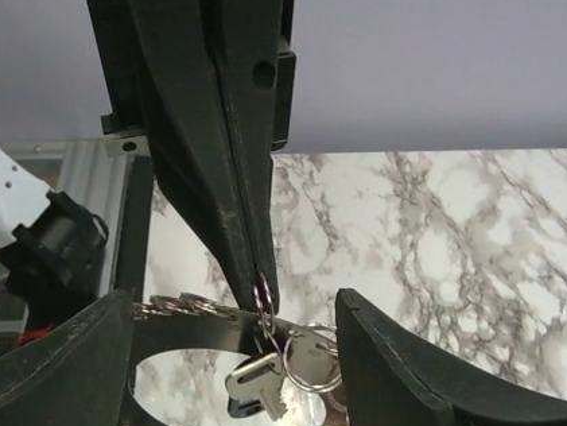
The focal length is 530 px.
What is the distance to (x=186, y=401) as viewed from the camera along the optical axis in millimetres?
508

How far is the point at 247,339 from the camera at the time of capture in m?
0.183

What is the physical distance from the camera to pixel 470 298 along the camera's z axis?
24.25 inches

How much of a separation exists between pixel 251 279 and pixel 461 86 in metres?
0.677

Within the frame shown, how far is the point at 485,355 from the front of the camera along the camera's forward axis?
56.6 centimetres

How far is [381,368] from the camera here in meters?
0.093

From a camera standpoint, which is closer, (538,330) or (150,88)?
(150,88)

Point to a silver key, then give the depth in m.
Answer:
(260, 384), 0.189 m

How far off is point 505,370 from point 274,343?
45.5cm

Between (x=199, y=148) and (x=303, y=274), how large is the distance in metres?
0.466

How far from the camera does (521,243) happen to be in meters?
0.680

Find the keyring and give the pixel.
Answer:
(311,364)

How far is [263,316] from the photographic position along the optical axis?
0.597 feet

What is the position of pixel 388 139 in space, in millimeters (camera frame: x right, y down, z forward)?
(160, -112, 826)

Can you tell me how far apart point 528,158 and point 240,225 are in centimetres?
73.1

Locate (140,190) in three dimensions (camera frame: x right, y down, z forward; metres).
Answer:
(-0.193, -0.030, 0.705)

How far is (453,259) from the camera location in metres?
0.655

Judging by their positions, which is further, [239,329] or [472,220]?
[472,220]

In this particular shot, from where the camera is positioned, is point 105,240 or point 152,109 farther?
point 105,240
